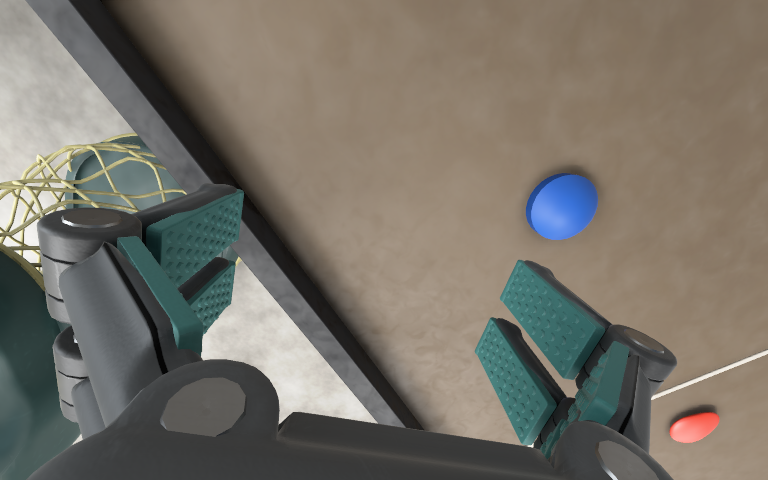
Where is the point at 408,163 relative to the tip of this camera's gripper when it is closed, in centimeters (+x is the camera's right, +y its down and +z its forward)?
(3.6, -11.5, 25.7)

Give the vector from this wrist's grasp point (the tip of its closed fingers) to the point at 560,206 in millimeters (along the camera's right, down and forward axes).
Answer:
(228, -60, 253)

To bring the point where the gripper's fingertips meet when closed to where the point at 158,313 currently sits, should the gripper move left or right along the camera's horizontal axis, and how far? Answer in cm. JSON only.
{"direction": "left", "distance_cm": 3.0}

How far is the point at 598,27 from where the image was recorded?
1.115 feet

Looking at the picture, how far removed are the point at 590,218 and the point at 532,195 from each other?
7.8 centimetres

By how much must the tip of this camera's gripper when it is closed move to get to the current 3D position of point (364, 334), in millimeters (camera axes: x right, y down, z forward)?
(-27, 134, 352)

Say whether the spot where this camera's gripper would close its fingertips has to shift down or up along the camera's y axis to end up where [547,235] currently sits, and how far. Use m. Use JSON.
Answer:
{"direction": "up", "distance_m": 0.023}

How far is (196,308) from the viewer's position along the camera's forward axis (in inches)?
3.80

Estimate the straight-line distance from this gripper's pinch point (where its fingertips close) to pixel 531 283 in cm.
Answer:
6.2

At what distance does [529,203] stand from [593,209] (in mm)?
76

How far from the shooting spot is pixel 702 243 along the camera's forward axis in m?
0.45

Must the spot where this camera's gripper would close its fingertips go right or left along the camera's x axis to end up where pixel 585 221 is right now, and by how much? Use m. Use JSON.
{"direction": "right", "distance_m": 0.267}

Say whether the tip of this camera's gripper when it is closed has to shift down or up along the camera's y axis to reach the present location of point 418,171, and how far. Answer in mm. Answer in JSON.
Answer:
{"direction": "up", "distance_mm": 106}

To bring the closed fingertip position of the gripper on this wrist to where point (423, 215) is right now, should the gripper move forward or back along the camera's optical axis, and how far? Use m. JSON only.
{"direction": "forward", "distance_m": 0.284}

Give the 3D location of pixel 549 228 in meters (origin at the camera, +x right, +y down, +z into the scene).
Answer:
(0.219, -0.015, 0.398)

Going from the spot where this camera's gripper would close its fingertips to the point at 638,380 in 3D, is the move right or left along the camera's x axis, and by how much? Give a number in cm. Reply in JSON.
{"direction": "right", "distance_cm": 6.4}

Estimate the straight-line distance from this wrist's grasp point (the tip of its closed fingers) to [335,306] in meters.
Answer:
0.35

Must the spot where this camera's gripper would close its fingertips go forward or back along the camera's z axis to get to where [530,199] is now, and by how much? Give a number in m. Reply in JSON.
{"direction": "forward", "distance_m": 0.277}

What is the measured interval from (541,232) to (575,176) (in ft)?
0.27

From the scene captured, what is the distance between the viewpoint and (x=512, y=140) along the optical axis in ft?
1.25
